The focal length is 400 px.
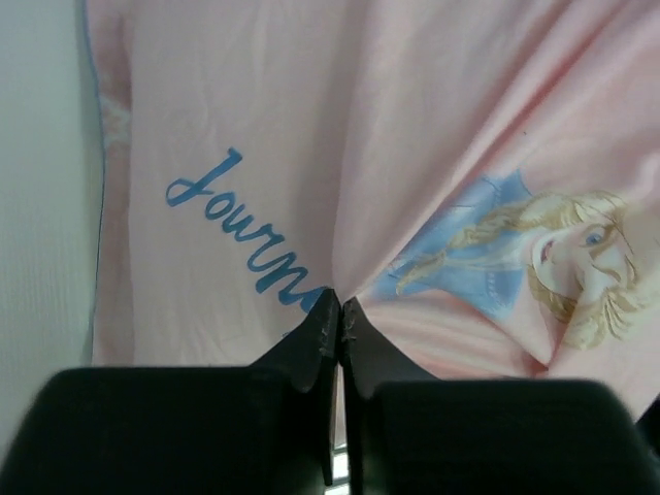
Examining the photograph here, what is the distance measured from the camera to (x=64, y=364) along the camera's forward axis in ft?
0.961

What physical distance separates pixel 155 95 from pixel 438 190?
20.2 centimetres

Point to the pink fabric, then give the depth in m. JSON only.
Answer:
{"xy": [259, 135], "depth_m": 0.267}

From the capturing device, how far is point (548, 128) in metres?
0.253

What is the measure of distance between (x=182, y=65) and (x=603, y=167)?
290 millimetres

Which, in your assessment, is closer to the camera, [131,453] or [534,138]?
[131,453]

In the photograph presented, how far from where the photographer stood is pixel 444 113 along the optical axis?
0.810 ft

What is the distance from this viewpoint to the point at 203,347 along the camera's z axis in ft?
0.905

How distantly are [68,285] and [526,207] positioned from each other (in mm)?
329

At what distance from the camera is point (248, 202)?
273 mm

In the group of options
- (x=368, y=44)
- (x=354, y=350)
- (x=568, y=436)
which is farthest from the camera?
(x=368, y=44)

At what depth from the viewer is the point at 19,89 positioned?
0.926ft

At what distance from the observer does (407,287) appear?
0.261 metres

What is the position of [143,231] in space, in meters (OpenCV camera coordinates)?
(-0.134, -0.012, 0.282)

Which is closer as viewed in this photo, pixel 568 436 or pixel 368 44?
pixel 568 436

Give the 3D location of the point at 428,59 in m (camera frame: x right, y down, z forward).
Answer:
(0.057, -0.116, 0.245)

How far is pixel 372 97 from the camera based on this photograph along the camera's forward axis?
24.6 centimetres

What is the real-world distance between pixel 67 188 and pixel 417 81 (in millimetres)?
259
